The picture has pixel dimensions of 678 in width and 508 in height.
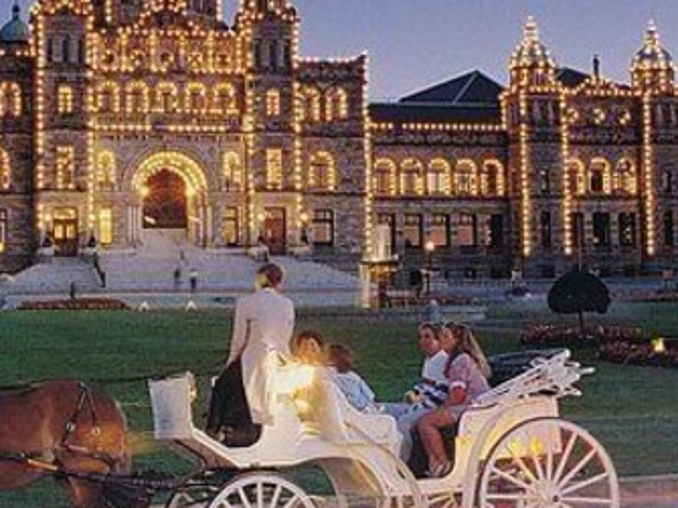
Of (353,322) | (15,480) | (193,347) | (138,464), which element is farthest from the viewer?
(353,322)

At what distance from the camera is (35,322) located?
183 feet

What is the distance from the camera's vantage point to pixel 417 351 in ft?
130

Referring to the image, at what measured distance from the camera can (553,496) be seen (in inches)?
526

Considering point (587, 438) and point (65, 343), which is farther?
point (65, 343)

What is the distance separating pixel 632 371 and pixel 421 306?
34.7 meters

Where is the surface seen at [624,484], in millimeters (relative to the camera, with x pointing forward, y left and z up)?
(17733, -3012, -2435)

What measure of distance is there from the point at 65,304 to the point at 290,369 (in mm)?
56510

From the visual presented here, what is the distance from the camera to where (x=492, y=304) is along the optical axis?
76.6 meters

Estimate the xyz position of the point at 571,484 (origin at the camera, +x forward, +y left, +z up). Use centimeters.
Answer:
(1351, -187, -186)

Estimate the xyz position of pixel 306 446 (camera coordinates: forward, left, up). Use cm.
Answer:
(1253, 25, -146)

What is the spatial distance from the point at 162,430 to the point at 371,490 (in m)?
1.88

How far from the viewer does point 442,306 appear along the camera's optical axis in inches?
2724

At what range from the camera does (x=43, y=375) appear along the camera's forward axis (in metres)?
32.7

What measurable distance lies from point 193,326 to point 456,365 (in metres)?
38.6

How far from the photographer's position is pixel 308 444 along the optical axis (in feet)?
41.2

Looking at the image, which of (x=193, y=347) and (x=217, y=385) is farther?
(x=193, y=347)

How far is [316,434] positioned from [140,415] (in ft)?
41.3

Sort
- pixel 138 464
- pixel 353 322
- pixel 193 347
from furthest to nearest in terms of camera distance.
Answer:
1. pixel 353 322
2. pixel 193 347
3. pixel 138 464

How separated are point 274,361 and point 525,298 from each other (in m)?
68.3

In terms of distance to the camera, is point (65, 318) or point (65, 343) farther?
point (65, 318)

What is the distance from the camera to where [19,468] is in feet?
40.0

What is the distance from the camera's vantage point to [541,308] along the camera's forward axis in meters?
72.2
